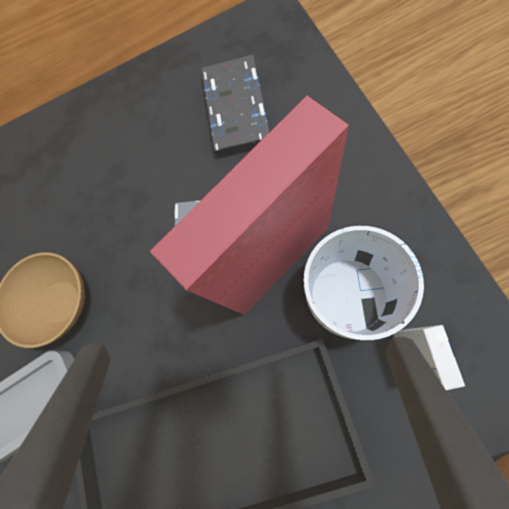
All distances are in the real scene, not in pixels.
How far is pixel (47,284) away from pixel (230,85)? 31.5 centimeters
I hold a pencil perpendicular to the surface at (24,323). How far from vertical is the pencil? 49 deg
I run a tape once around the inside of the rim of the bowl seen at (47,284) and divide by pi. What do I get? 9.3 centimeters
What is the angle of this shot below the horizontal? 73 deg
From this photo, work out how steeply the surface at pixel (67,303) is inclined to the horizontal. 0 deg
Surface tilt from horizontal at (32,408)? 0 deg
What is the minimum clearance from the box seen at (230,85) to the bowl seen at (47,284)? 19.7 centimeters
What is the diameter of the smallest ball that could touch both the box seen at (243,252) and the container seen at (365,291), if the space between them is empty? 1.9 centimeters
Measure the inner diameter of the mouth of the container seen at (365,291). 8.1 centimeters
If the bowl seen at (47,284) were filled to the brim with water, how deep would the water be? 3.3 centimeters
